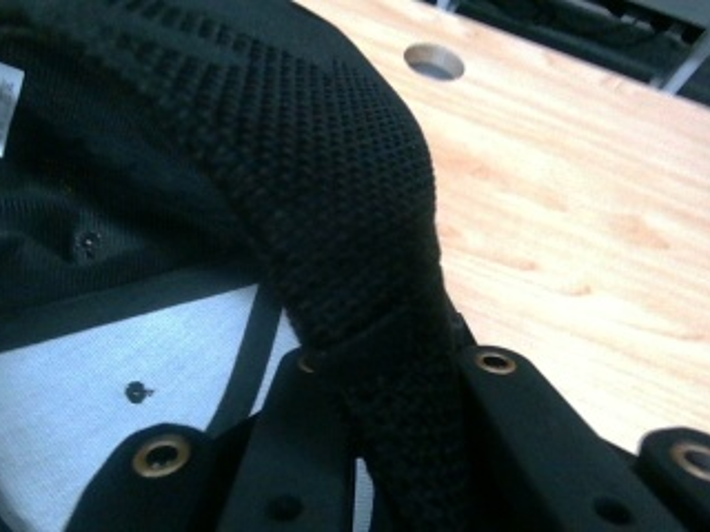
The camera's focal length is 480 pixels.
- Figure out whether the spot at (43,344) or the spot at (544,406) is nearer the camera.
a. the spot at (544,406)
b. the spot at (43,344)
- a
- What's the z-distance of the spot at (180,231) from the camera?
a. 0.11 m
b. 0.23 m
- b
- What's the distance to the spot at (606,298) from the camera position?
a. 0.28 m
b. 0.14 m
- a
